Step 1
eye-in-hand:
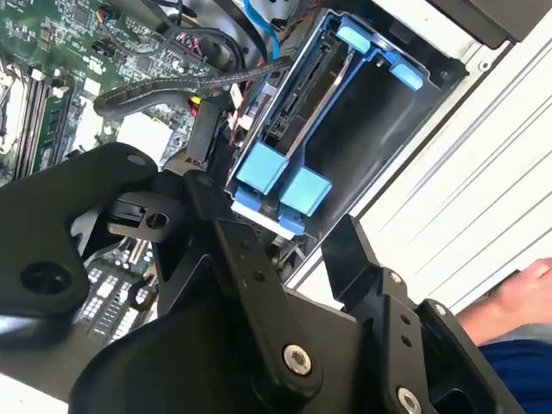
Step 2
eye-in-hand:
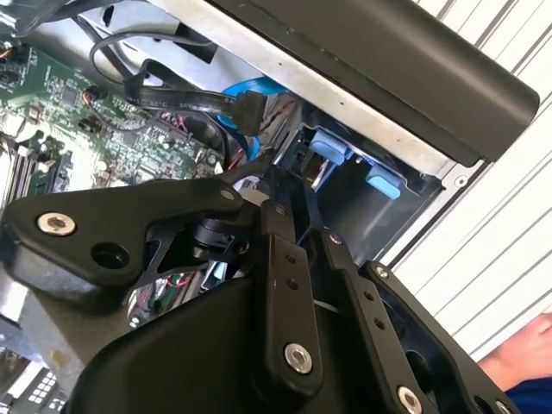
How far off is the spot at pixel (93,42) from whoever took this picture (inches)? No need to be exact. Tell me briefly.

Maybe 11 inches.

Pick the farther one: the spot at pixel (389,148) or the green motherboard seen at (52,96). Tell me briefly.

Farther: the green motherboard seen at (52,96)

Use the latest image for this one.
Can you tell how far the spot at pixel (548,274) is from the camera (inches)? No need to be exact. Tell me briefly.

Depth: 14 inches.

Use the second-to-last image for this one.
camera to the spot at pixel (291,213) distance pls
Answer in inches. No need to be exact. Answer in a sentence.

It's 8 inches away.

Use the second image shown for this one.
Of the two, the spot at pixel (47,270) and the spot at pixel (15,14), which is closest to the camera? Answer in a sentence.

The spot at pixel (47,270) is closer.

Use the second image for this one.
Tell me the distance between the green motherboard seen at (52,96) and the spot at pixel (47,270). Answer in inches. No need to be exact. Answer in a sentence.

It's about 12 inches.

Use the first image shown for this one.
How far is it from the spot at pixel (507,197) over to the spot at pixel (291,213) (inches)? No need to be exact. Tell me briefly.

Looks like 11 inches.

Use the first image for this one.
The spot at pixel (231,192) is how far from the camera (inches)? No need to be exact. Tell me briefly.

Roughly 8 inches.

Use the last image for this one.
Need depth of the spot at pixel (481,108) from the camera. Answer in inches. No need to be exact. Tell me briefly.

About 5 inches.

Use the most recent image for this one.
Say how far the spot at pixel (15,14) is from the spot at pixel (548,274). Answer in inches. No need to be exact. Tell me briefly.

Roughly 18 inches in a straight line.

